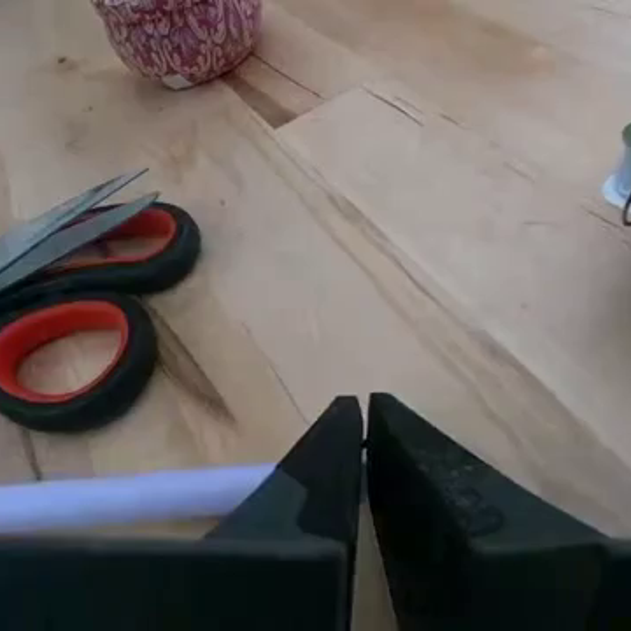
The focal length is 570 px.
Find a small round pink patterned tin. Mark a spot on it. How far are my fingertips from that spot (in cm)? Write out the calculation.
Where the fingertips would meet: pixel (361, 415), depth ≈ 10.9 cm
Small round pink patterned tin: pixel (181, 41), depth ≈ 20.3 cm
Ahead = object depth - fingertip depth = 20.3 - 10.9 = 9.4 cm
Right of the fingertips ≈ -5.6 cm
Down from the fingertips ≈ -11.9 cm
Distance = √(ahead² + right² + down²) = √(9.4² + (-5.6)² + (-11.9)²) = 16.2 cm
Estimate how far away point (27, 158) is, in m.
0.225
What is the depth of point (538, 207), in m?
0.142
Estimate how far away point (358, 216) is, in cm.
15.7
